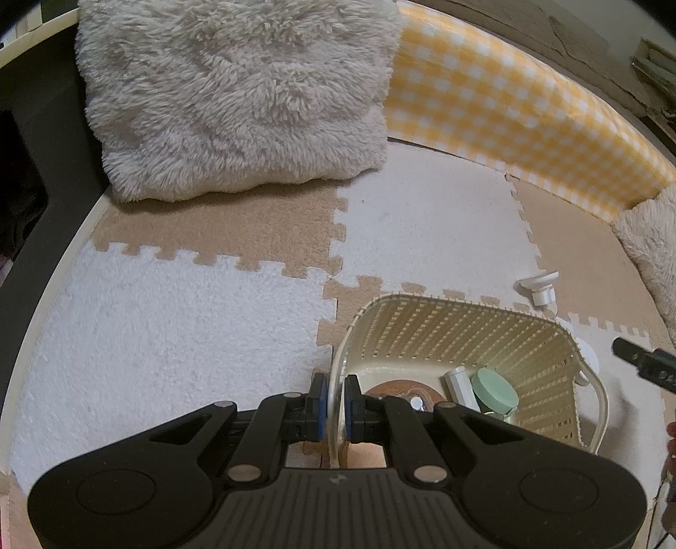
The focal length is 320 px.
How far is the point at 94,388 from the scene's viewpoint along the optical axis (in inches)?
8.43

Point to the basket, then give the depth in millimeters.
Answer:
[465, 334], 228 millimeters

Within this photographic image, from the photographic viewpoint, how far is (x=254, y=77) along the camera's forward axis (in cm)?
22.6

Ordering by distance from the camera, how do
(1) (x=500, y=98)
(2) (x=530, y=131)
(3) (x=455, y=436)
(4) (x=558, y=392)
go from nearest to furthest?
(3) (x=455, y=436) < (4) (x=558, y=392) < (1) (x=500, y=98) < (2) (x=530, y=131)

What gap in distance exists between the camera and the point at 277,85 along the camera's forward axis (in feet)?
0.776

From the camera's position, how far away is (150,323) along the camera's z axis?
25.4cm

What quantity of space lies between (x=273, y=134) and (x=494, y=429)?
1.005 ft

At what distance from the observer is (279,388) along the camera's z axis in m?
0.248

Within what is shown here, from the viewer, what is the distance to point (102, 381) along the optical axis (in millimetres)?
219

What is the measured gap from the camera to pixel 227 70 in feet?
0.687

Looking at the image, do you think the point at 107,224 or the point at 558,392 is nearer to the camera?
the point at 558,392

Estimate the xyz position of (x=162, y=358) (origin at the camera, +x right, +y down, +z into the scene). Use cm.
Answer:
(-15.0, 4.4, 24.2)

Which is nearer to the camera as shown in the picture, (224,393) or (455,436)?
(455,436)

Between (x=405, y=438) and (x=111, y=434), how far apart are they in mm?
252

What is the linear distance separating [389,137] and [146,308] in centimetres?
42.5

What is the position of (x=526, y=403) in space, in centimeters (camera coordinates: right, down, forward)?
(17.5, 8.9, 24.4)

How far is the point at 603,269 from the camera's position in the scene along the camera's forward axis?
40.3 cm

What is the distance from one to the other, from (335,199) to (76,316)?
323mm
